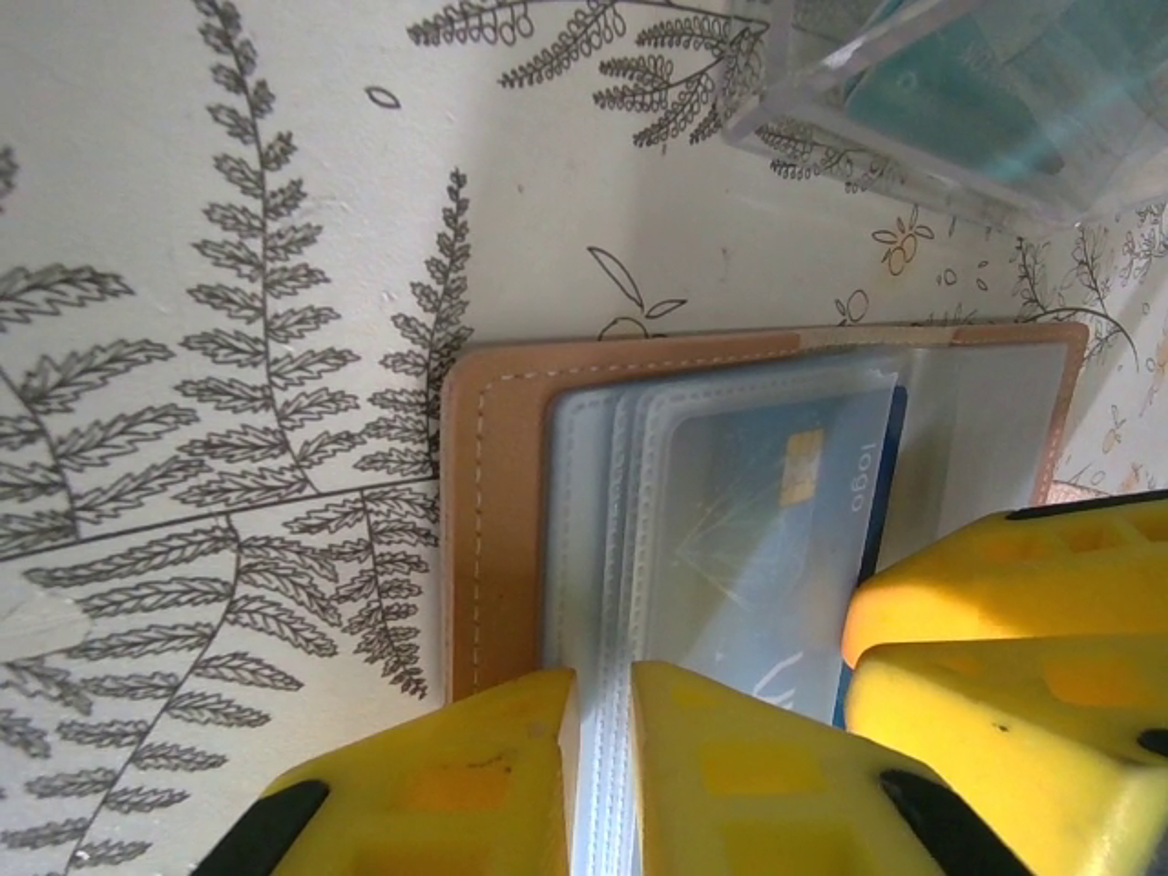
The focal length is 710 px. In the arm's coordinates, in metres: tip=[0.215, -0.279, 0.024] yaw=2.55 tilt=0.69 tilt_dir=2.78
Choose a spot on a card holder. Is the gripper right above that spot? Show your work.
Card holder: at (497, 548)
Spot straight below the gripper: (597, 693)
Offset right in the image ≈ -0.011 m
Offset up in the image ≈ 0.024 m
Image right, in the arm's axes = (cos(yaw), sin(yaw)) = (cos(2.55), sin(2.55)) = (-0.830, 0.558)
Image up, in the arm's axes = (-sin(yaw), cos(yaw)) = (-0.558, -0.830)
Move = offset right × image right + offset up × image up = -0.011 × (-0.830, 0.558) + 0.024 × (-0.558, -0.830) = (-0.004, -0.026) m
Goal = tip + move = (0.215, -0.279) + (-0.004, -0.026) = (0.211, -0.305) m
Length of the move = √((-0.004)² + (-0.026)²) = 0.026 m
Lined up (within 0.02 m)? 0.026 ≥ 0.02, so no
